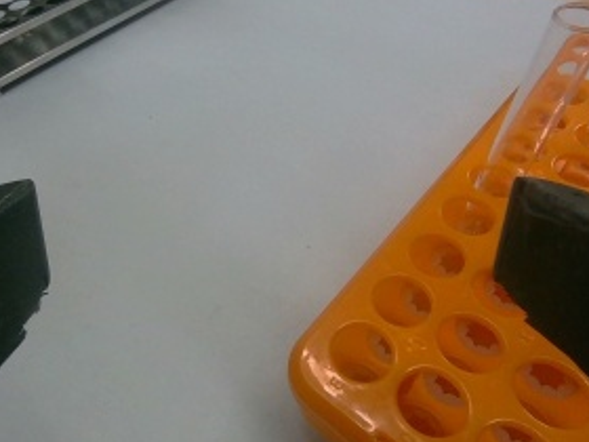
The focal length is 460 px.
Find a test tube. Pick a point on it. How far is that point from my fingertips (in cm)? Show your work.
Where the fingertips would meet: pixel (273, 224), depth ~ 11.2 cm
Test tube: pixel (583, 22), depth ~ 12.3 cm
Ahead = object depth - fingertip depth = 12.3 - 11.2 = 1.1 cm
Right of the fingertips ~ 8.5 cm
Down from the fingertips ~ -5.4 cm
Total distance = sqrt(ahead**2 + right**2 + down**2) = sqrt(1.1**2 + 8.5**2 + (-5.4)**2) = 10.1 cm
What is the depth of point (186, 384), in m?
0.19
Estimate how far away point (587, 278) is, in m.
0.07
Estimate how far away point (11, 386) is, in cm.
19.8
